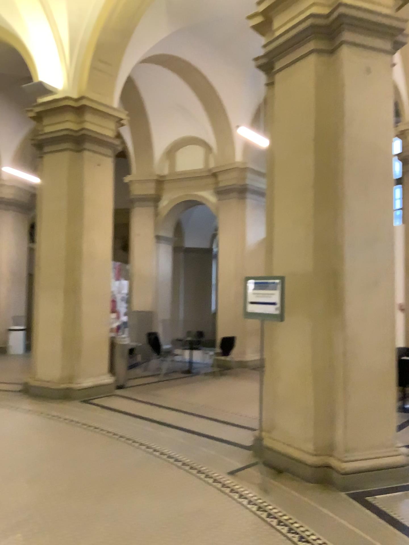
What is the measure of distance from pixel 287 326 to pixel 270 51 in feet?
9.21

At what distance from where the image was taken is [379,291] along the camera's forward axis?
164 inches

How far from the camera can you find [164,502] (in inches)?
140

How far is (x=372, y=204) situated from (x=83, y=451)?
3679 millimetres

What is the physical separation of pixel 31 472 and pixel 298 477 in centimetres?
237

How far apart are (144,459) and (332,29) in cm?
442

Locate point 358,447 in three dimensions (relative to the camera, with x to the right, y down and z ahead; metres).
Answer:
(1.34, 1.55, 4.02)

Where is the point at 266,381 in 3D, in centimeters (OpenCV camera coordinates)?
(63, 114, 473)

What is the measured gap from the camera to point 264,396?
15.5 feet

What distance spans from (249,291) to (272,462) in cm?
165

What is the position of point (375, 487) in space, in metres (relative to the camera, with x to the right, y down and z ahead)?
(1.43, 1.82, 3.84)

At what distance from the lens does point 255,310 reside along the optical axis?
164 inches

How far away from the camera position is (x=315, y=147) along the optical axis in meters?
4.26

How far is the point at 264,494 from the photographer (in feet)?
12.2

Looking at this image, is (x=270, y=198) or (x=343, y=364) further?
(x=270, y=198)

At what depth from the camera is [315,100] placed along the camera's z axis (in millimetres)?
4305

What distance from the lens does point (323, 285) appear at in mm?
4172

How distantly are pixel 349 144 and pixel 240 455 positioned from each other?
10.4 feet

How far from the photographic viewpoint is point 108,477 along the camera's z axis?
13.1 feet

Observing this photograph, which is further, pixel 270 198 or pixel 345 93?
pixel 270 198
